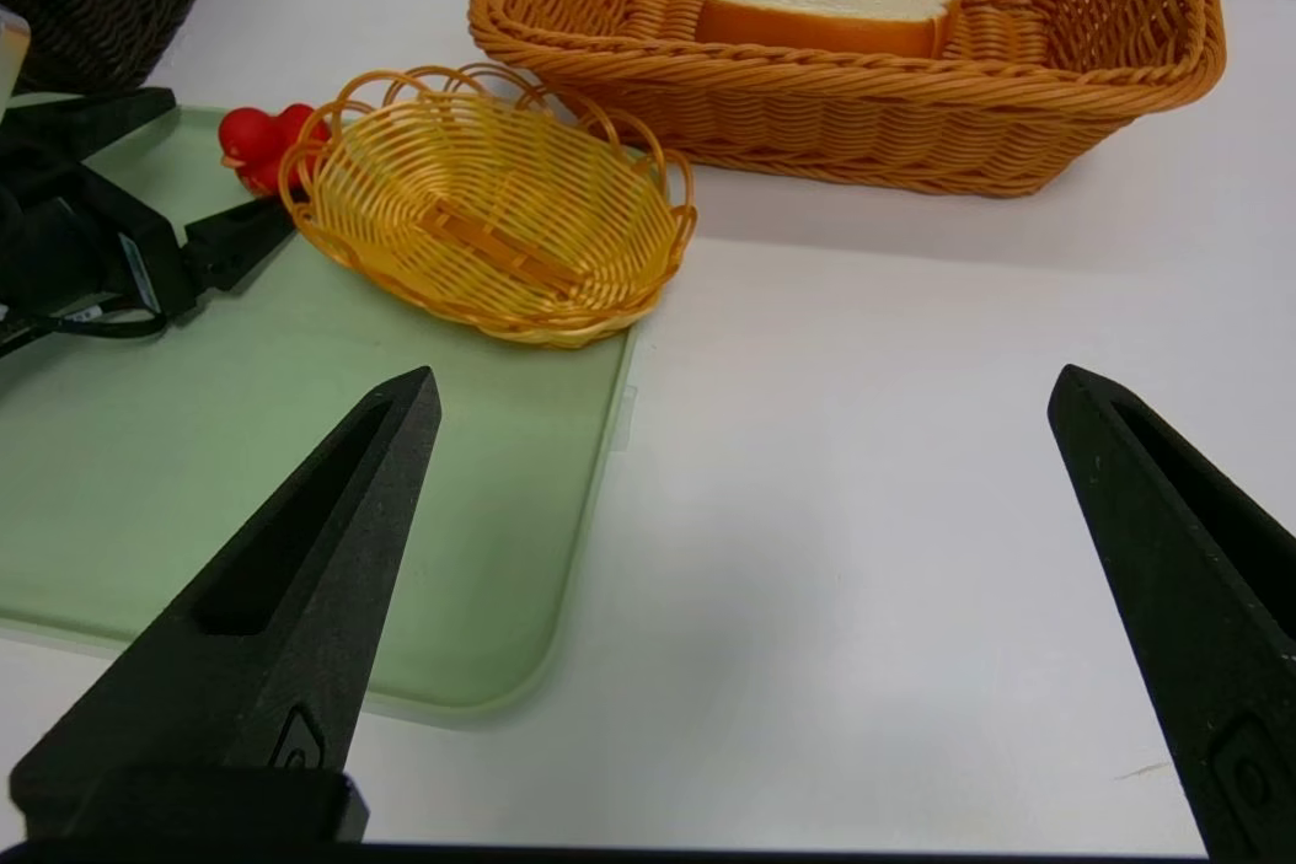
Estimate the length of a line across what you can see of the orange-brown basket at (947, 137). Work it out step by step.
Real size ≈ 25.2 cm
Edge pixels: (553, 87), (1211, 87)
Apparent size = 1211 - 553 = 658 px
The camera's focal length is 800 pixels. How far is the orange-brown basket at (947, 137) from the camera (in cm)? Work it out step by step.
Depth = focal length · real size / apparent size = 800 · 25.2 / 658 = 30.6 cm
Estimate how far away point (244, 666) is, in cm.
6.8
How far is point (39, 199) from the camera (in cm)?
30.4
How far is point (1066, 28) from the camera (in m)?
0.396
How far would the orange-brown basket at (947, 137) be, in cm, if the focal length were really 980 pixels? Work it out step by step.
Depth = focal length · real size / apparent size = 980 · 25.2 / 658 = 37.5 cm
